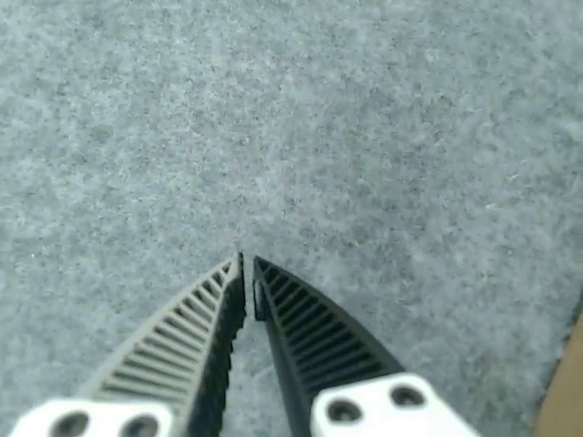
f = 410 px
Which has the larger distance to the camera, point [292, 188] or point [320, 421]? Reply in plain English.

Point [292, 188] sits farther back.

